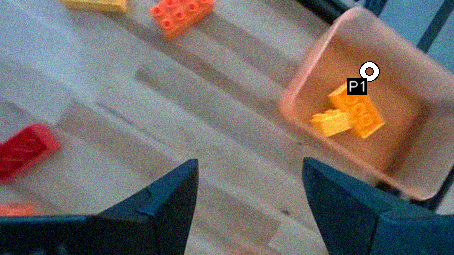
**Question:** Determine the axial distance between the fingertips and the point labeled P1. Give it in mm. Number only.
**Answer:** 208

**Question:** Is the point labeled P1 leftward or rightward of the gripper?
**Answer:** right

